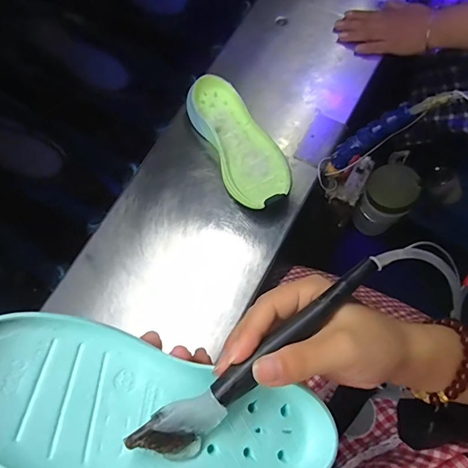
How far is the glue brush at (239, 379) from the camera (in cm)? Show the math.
Edge pixels: (149, 450), (375, 258)
Physical size across the view ≈ 17.3 cm
Size in the image = √((375 - 149)² + (450 - 258)²) = 297 px
Focal length ≈ 400 px
Distance = focal length · physical size / size in the image = 400 · 17.3 / 297 = 23.3 cm
